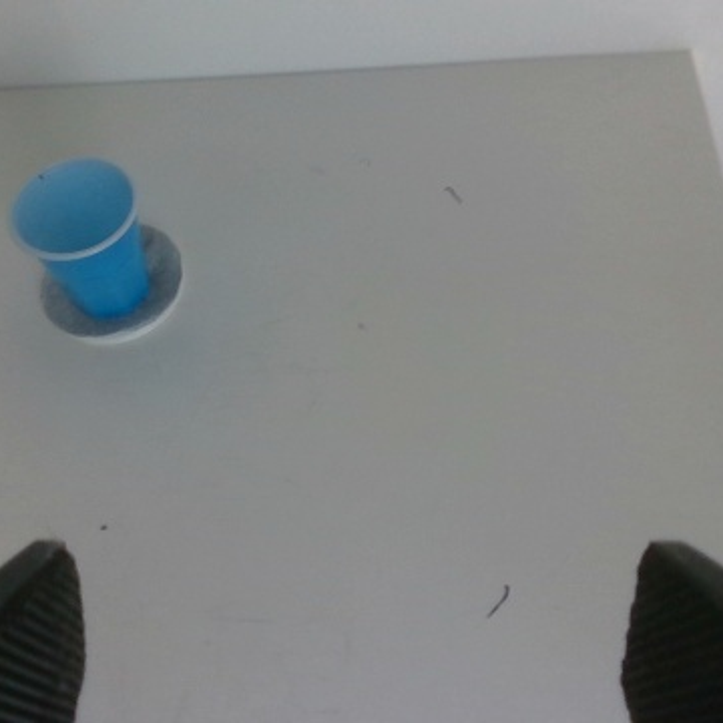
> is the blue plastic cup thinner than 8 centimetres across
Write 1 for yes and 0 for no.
1
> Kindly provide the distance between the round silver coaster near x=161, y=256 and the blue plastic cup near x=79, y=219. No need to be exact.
about 8 centimetres
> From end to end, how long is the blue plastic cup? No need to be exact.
about 9 centimetres
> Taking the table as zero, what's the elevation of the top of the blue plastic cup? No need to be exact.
about 8 centimetres
